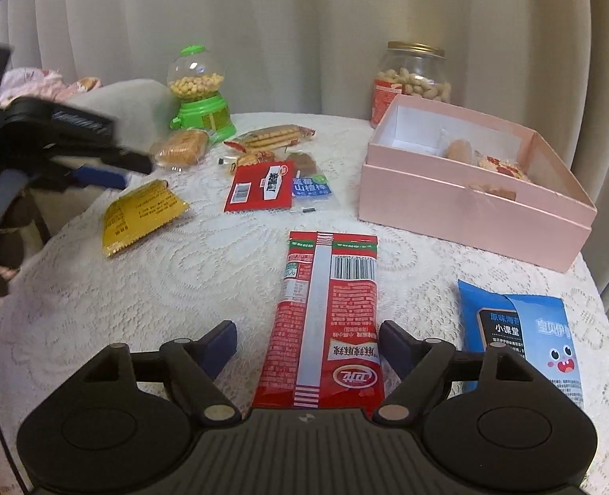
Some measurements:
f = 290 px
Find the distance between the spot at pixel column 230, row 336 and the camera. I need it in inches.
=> Approx. 4.7 inches
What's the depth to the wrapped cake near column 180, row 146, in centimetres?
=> Approx. 31.2 centimetres
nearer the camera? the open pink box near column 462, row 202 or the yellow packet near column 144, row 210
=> The open pink box
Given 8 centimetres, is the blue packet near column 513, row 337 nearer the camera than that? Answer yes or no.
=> No
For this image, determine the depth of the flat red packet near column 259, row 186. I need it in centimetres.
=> Approx. 27.6 centimetres
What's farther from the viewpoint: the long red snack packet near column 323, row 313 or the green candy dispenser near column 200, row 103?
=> The green candy dispenser
